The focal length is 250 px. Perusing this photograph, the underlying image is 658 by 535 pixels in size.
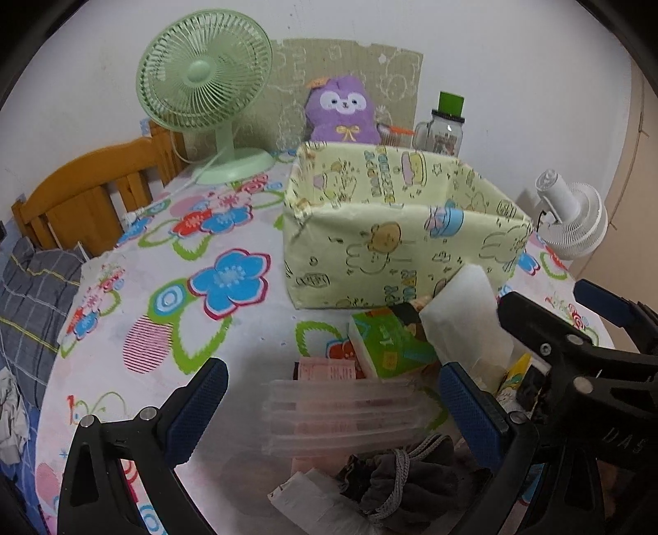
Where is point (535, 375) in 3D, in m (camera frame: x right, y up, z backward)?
(0.132, -0.056, -0.117)

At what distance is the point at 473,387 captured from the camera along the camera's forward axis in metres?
0.08

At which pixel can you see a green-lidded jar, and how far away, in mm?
[446, 128], 396 mm

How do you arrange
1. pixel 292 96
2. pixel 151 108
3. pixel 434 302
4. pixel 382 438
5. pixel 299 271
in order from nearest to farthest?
1. pixel 382 438
2. pixel 434 302
3. pixel 299 271
4. pixel 151 108
5. pixel 292 96

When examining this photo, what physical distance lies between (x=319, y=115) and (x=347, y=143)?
8.2 cm

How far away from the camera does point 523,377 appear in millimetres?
117

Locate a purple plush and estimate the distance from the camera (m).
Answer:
(344, 111), 0.394 m

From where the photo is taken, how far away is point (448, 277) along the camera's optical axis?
0.616 ft

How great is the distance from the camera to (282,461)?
0.425 feet

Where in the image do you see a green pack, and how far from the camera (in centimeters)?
(391, 342), 16.4 centimeters

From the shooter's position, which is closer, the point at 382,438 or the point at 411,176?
the point at 382,438

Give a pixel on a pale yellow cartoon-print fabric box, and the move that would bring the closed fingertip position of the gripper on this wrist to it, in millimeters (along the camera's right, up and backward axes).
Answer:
(395, 247), offset (41, 61, -28)

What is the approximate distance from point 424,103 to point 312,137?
30.8 cm

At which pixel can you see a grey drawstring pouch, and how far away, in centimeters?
[407, 478], 9.8 centimeters

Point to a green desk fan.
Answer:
(206,82)

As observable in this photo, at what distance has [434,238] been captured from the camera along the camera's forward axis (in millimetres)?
156

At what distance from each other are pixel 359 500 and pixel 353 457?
0.03m

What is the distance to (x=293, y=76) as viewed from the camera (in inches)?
15.96

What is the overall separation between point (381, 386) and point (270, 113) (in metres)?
0.58

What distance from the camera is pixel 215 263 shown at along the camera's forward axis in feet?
0.82

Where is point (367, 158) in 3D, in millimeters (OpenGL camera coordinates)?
(39, 144, -253)

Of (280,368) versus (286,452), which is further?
(280,368)

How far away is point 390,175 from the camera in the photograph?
0.27 meters
